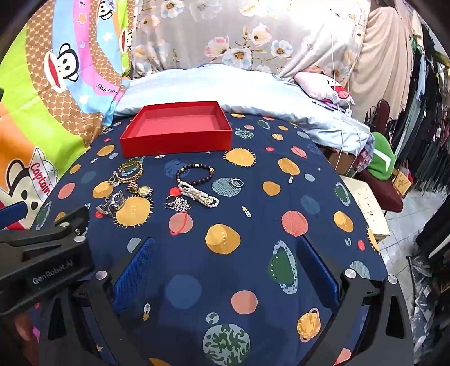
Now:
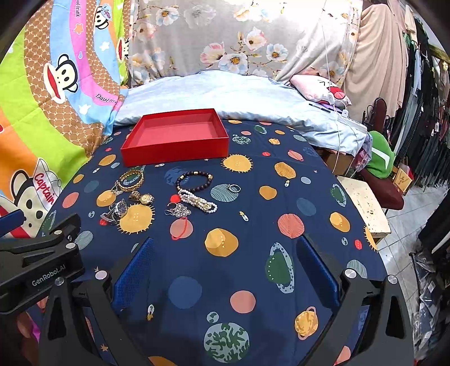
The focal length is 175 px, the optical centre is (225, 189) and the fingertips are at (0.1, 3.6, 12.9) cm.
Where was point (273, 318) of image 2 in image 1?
[275, 319]
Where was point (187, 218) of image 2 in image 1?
[187, 212]
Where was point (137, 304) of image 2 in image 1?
[136, 304]
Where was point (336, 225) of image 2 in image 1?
[339, 225]
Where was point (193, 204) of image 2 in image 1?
[193, 198]
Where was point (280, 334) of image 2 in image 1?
[283, 336]
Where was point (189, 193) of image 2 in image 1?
[190, 186]
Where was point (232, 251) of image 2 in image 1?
[234, 249]
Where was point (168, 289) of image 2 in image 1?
[166, 288]
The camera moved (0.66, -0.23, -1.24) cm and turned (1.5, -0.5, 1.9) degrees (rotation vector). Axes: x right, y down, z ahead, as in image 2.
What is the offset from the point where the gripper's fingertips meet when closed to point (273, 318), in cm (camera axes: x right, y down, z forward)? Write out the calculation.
Same point in image 1: (275, 319)
Lens distortion: too large to triangulate
Estimated depth ≈ 15.8 cm
Right of the camera ≈ 5.6 cm
Down from the camera ≈ 15.1 cm
From the fingertips = (right, down, depth) − fingertips = (5.6, 15.1, 15.8) − (0.1, 3.6, 12.9) = (5.5, 11.5, 2.9) cm
Would closing now pinch that exact spot? no
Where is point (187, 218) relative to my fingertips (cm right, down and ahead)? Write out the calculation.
Same point in image 1: (187, 212)
Lens distortion: small
With the camera's turn undone = (187, 212) rotated by (-1.5, 0.5, -1.9) degrees = (189, 218)
Parallax in x = 189 − 187 = 2 px, too small to triangulate
Estimated depth ≈ 26.4 cm
Right of the camera ≈ -6.0 cm
Down from the camera ≈ 4.6 cm
From the fingertips = (right, down, depth) − fingertips = (-6.0, 4.6, 26.4) − (0.1, 3.6, 12.9) = (-6.1, 1.0, 13.5) cm
Would closing now pinch that exact spot? no
